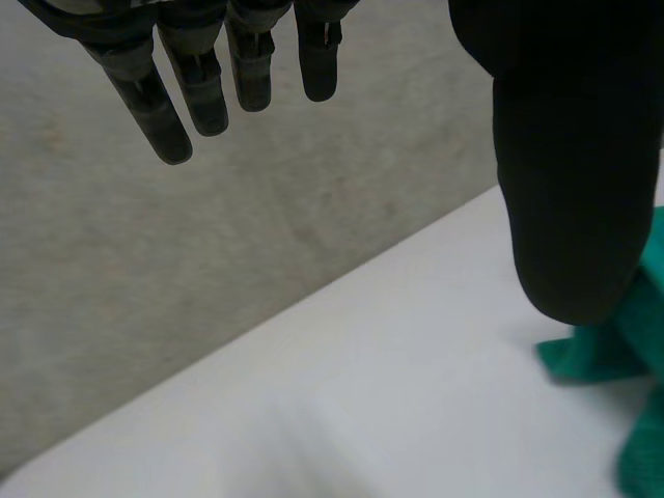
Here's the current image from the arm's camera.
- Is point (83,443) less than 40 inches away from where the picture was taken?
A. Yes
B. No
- A.
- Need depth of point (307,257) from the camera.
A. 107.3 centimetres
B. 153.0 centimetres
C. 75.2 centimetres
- C.
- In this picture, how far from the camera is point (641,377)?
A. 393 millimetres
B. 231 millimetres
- A.
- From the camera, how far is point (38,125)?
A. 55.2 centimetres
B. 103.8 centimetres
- A.
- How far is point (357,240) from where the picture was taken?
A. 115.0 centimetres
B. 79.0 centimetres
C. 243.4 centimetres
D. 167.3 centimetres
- B.
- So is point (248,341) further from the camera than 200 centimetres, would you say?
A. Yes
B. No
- B.
